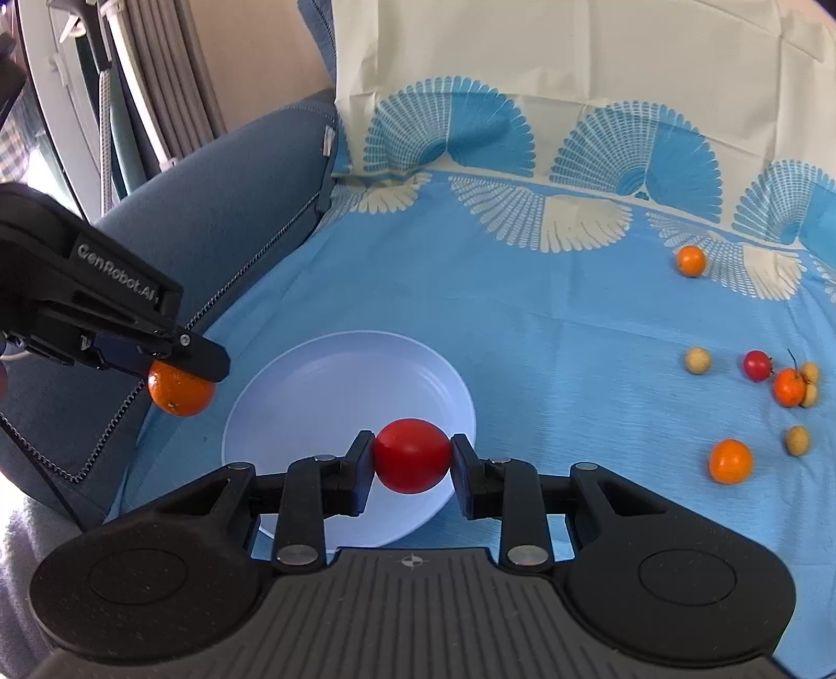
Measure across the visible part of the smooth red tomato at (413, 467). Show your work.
True span ≈ 2.5 cm
Edge pixels: (413, 418), (413, 494)
Span in the image = 494 - 418 = 76 px
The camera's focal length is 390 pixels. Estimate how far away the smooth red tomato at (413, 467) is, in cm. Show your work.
Depth = focal length · true span / span in the image = 390 · 2.5 / 76 = 12.8 cm
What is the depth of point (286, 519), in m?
0.068
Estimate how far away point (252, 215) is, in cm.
43.4
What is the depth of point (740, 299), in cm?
34.3
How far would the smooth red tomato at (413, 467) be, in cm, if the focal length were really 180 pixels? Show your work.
Depth = focal length · true span / span in the image = 180 · 2.5 / 76 = 5.9 cm
